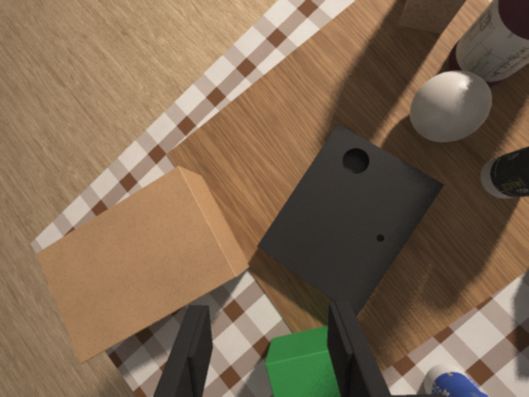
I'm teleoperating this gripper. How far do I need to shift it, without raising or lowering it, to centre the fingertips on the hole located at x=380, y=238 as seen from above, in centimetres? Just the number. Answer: 9.0
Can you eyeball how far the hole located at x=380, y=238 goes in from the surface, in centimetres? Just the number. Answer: 0.5
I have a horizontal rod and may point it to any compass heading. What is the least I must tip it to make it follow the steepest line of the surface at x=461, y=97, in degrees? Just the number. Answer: 10
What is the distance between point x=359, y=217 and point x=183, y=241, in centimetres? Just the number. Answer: 17.4
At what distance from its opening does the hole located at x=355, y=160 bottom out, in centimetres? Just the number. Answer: 1.6
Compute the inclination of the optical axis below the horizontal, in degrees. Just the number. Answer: 80
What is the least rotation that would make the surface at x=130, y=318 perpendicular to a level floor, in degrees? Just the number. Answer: 90
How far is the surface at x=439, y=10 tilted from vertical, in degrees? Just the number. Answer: 0
